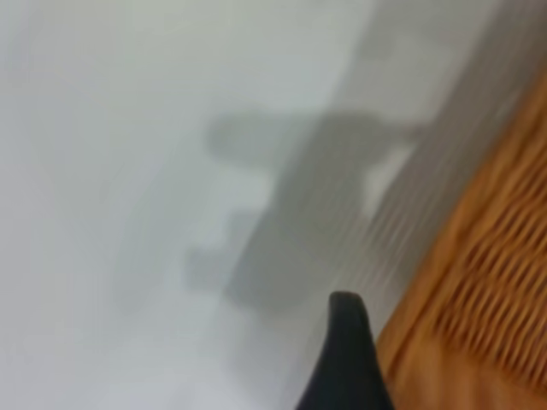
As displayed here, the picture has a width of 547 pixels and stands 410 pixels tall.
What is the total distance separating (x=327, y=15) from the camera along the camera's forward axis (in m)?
0.274

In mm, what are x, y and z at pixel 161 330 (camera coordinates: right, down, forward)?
(-69, 70, 307)

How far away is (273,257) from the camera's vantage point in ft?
0.981

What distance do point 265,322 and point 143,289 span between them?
0.073 m

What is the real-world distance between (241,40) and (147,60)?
0.175ft

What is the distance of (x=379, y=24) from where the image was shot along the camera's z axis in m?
0.271

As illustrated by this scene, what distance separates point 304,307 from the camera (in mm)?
302

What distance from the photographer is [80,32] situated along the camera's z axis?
0.947 feet

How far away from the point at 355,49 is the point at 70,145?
0.165 m

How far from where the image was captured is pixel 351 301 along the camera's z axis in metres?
0.121

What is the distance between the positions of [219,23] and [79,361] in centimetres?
21.0

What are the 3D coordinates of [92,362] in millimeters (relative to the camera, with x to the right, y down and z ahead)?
(-110, 89, 310)

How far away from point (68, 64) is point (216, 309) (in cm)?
16.0

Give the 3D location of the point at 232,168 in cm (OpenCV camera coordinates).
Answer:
(-2.6, -2.4, 29.4)

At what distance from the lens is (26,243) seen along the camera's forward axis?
30.1 cm

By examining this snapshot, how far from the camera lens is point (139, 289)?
0.305 m

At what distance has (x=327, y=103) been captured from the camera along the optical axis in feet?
0.909

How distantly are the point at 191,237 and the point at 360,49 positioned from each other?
138 millimetres
